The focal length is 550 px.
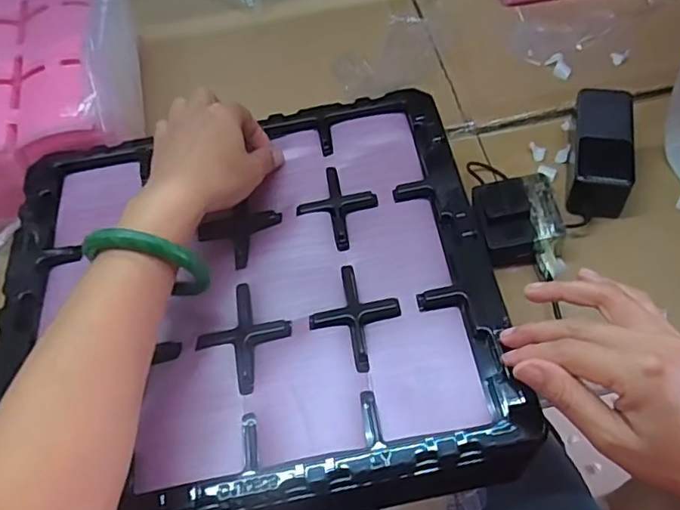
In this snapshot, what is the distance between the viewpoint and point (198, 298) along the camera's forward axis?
0.424m

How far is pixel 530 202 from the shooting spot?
504 mm

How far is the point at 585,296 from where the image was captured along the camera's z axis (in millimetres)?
331

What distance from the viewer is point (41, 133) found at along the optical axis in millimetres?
532

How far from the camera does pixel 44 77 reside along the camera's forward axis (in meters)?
0.572

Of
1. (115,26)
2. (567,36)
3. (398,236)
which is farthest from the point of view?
(567,36)

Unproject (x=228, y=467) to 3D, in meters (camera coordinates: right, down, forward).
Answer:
(-0.070, 0.135, 0.347)

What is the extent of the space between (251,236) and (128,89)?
265 millimetres

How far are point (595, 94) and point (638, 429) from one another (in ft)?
1.304

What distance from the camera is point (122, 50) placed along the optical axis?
610 mm

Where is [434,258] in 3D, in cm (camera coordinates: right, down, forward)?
(7.4, 0.3, 42.5)

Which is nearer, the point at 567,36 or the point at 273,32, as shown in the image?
the point at 567,36

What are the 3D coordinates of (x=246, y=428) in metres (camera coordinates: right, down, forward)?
(-0.061, 0.115, 0.363)

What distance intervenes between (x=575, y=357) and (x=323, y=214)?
23.3 centimetres

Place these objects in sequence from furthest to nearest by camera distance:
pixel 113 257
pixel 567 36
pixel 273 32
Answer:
pixel 273 32 > pixel 567 36 > pixel 113 257

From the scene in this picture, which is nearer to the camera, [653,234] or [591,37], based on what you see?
[653,234]

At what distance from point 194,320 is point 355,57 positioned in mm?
406

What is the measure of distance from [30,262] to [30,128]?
0.500 feet

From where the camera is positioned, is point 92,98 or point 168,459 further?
point 92,98

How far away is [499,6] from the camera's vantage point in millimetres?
706

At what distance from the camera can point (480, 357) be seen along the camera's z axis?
1.222 ft

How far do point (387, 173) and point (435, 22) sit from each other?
33.8 centimetres

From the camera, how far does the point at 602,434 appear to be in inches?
11.26
